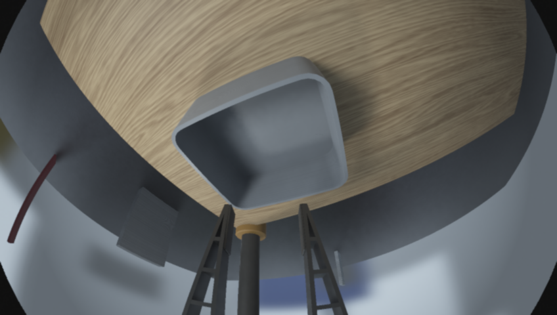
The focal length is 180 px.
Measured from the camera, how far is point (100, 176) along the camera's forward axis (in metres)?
1.326

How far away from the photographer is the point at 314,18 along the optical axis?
0.547 feet

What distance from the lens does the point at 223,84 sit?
0.221 m

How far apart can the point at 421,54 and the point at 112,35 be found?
444 mm

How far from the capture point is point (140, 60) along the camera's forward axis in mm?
180

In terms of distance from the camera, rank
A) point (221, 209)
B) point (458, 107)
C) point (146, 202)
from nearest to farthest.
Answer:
1. point (458, 107)
2. point (221, 209)
3. point (146, 202)

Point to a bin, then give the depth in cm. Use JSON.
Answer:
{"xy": [266, 136], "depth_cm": 27.9}

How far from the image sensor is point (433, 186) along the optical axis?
5.130ft

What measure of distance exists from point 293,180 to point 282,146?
5.7cm

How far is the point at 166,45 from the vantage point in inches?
6.89

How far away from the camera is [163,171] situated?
333mm

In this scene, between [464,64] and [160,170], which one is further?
[160,170]

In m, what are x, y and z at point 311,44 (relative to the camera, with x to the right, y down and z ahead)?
(0.039, -0.134, 0.190)

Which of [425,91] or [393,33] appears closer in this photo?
[393,33]

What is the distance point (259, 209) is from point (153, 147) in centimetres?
27.2

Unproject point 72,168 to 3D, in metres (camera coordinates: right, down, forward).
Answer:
(-2.533, 0.141, 1.241)

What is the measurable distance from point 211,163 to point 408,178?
1764mm

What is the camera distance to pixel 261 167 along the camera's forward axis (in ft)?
1.064
